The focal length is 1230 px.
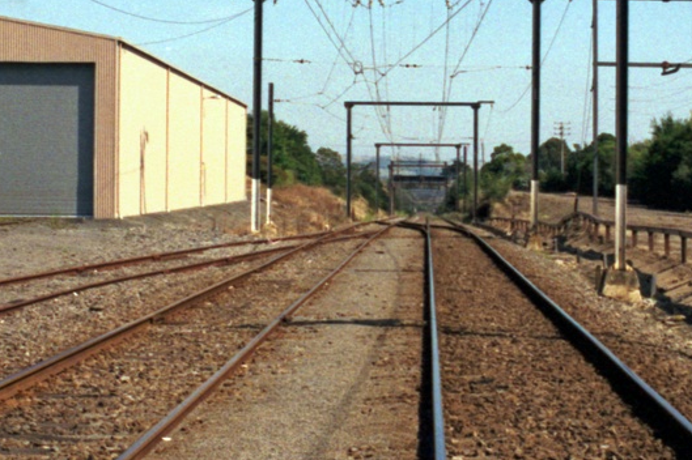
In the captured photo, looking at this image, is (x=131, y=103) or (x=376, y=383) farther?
(x=131, y=103)

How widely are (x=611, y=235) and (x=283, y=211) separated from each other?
29297 mm

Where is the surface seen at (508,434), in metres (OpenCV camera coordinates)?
(1.21, 1.53, 9.22)

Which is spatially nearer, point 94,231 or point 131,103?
point 94,231

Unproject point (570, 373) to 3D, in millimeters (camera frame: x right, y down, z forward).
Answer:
(2272, 1443, 12406)

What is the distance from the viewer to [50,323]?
1622 centimetres

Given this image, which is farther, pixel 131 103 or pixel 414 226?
pixel 414 226

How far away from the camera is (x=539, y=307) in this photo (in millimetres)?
19260

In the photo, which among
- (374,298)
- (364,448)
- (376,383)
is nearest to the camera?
(364,448)

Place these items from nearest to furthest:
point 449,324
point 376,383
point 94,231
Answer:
point 376,383, point 449,324, point 94,231

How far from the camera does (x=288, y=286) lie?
72.5ft

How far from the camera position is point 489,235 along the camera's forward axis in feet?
165

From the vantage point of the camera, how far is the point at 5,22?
43.2 m

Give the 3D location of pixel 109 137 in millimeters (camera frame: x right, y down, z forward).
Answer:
(-8302, -3252, 43602)

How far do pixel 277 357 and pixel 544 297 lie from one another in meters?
7.68

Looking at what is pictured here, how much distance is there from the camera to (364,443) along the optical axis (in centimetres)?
899

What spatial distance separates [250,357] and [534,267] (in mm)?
18097

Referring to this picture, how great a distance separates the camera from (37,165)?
43583 millimetres

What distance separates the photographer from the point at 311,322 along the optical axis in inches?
649

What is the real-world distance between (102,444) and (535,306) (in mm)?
11770

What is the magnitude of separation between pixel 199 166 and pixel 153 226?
20.6 meters

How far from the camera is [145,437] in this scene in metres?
8.52

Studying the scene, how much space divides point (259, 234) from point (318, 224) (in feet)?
72.1
